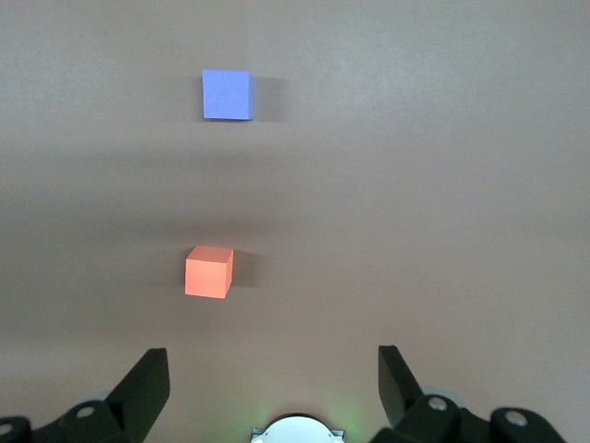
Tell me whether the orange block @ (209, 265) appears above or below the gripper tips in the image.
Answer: above
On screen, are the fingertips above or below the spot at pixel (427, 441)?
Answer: above
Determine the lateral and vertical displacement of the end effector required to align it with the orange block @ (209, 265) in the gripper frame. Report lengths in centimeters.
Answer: 11.6 centimeters left, 4.6 centimeters down
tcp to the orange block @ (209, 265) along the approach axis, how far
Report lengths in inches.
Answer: approx. 14.5 inches
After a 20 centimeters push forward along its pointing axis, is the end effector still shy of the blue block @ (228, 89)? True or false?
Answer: true
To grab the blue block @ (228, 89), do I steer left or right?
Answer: left
